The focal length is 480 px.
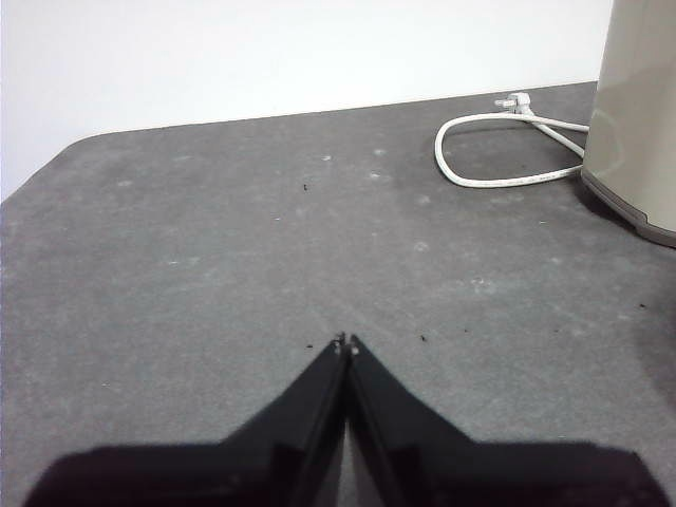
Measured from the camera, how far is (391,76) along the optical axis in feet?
2.40

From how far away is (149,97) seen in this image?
701mm

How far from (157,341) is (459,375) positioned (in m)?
0.20

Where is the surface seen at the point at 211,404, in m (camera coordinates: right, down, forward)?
(-0.077, 0.086, 0.276)

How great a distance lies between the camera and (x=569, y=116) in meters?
0.63

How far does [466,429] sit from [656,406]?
0.330 feet

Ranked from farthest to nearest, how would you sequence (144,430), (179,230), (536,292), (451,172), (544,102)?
(544,102), (451,172), (179,230), (536,292), (144,430)

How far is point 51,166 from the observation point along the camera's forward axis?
62.8 centimetres

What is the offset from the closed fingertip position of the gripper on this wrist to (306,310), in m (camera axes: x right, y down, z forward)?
(-0.028, 0.013, 0.207)

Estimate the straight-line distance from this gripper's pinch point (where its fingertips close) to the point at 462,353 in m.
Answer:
0.18

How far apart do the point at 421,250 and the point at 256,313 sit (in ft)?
0.47

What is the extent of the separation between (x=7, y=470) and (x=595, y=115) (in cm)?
47.6

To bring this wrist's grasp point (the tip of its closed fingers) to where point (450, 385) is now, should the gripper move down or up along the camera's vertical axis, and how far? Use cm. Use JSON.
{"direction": "down", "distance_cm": 4.8}

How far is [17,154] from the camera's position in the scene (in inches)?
28.26

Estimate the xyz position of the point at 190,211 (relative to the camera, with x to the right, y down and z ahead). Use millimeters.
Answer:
(-157, -43, 484)

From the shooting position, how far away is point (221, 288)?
36.9cm

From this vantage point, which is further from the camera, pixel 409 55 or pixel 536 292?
pixel 409 55

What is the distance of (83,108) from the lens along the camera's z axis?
0.70 m

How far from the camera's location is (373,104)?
75.1 centimetres

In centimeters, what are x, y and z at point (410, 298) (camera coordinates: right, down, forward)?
(4.6, 3.2, 34.1)

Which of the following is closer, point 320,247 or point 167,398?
point 167,398

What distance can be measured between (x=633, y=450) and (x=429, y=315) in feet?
0.44

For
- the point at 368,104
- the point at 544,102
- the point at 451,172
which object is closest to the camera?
the point at 451,172

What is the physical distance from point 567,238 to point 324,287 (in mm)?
200

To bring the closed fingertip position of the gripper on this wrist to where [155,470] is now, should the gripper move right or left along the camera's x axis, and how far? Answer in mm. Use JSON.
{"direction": "left", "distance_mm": 21}

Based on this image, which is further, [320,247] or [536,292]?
[320,247]

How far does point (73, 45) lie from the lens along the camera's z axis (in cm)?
65.1
